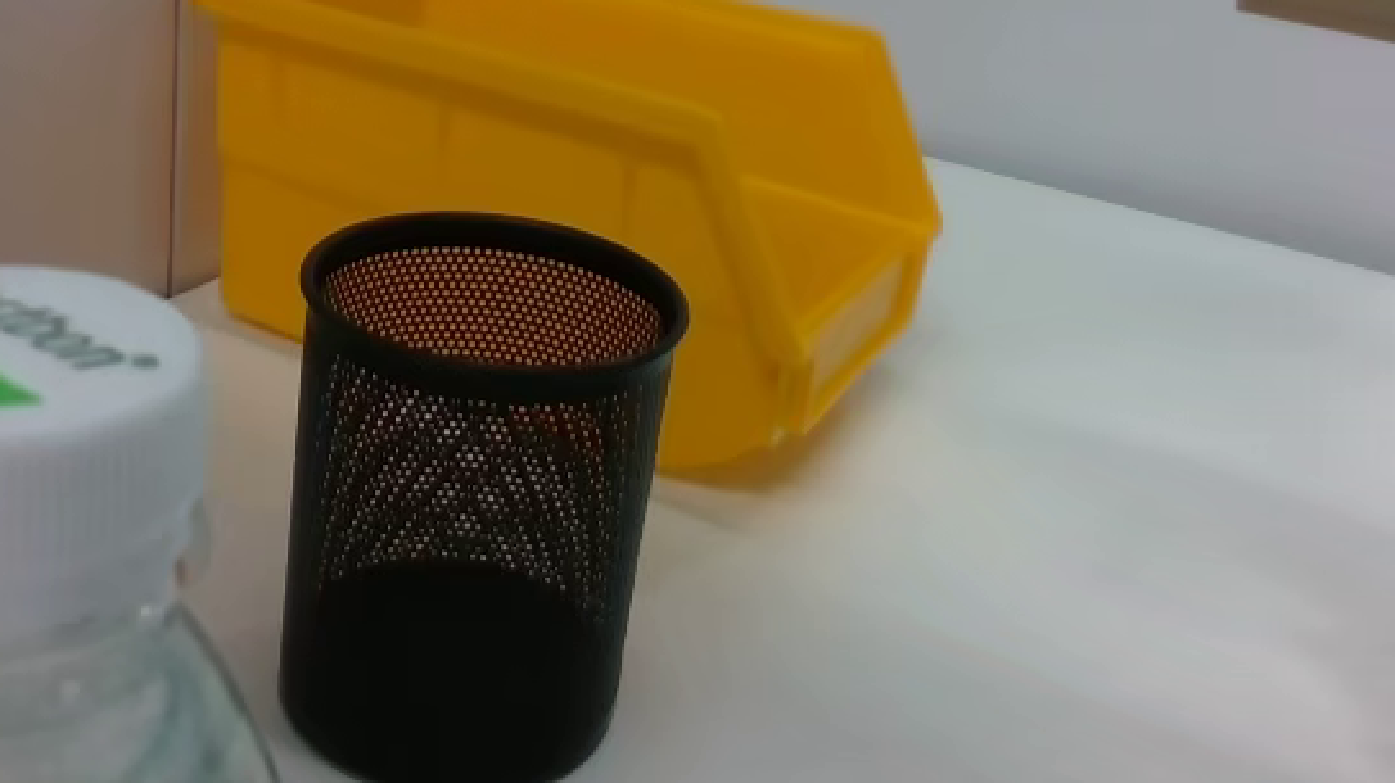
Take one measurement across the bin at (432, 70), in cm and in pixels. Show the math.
True size ≈ 23.5 cm
Edges: (218, 123), (917, 285)
Apparent size = √((917 − 218)² + (285 − 123)²) = 718 px
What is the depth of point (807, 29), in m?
0.53
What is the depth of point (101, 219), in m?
0.50
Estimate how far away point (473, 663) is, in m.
0.32
